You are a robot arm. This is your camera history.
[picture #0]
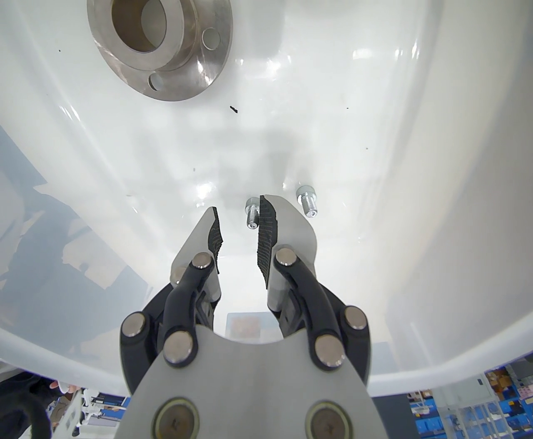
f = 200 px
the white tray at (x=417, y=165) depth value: 117mm
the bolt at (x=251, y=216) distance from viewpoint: 130mm
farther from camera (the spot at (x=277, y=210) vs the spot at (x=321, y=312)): the spot at (x=277, y=210)
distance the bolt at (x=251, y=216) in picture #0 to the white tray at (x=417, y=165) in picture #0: 109mm
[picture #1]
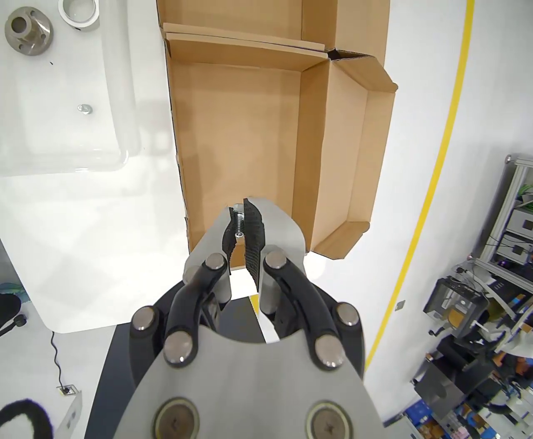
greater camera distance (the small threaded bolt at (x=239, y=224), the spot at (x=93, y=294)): the spot at (x=93, y=294)
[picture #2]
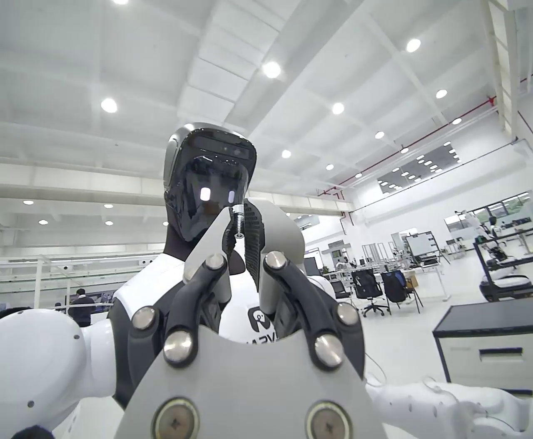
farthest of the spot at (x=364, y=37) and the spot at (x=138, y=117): the spot at (x=138, y=117)
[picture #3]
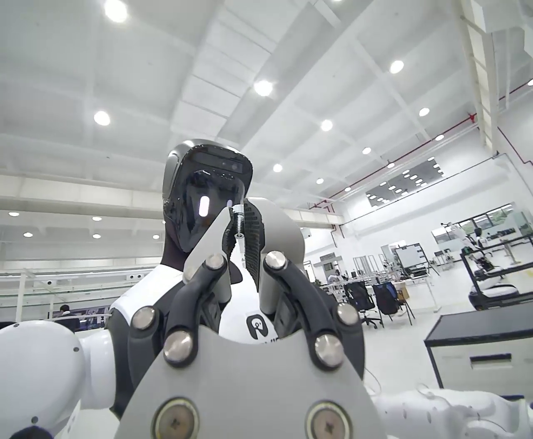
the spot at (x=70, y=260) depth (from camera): 4897mm
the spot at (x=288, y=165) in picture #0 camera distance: 121mm
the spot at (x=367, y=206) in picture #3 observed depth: 6411mm
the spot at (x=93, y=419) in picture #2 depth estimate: 1859mm
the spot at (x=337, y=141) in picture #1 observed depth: 343mm
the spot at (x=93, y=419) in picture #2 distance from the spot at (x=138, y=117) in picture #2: 4107mm
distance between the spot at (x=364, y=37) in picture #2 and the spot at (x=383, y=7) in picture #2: 397mm
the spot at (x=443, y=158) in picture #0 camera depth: 114mm
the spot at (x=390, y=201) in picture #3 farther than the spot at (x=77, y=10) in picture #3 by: 3903mm
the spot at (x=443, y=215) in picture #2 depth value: 4777mm
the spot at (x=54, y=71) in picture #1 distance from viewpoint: 234mm
